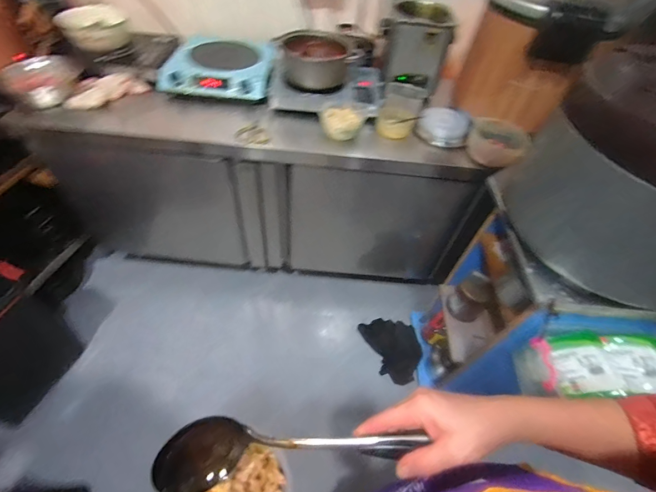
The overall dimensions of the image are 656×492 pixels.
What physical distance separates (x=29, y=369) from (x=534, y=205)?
5.776ft

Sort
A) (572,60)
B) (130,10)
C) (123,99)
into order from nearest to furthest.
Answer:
1. (572,60)
2. (123,99)
3. (130,10)

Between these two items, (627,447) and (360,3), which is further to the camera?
(360,3)

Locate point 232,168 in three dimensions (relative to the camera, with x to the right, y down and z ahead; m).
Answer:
(-0.322, -0.259, 1.093)

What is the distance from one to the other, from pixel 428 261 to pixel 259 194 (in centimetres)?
82.9

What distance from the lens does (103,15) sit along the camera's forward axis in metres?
1.143

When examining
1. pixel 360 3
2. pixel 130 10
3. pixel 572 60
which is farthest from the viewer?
pixel 360 3

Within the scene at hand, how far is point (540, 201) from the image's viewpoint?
85.5 cm

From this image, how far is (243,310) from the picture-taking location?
1538 mm

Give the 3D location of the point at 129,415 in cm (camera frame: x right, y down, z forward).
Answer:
(-78.4, 66.7, 127.0)

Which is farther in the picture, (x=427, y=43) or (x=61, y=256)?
(x=61, y=256)

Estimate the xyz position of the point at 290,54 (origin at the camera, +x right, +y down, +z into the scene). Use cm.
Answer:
(-12.4, -63.4, 107.8)

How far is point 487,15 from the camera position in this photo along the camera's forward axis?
1.045 m

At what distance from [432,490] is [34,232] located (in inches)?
60.80

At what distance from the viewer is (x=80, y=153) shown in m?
1.227

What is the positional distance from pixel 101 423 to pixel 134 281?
0.587m

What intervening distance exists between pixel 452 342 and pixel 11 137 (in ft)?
5.293

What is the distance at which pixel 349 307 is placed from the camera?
5.050 feet

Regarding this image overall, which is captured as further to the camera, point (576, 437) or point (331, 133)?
point (331, 133)

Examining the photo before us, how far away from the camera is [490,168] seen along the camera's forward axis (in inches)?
39.40

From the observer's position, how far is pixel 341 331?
150.9 centimetres

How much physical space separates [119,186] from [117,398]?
2.849 feet

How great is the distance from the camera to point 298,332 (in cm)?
150.7
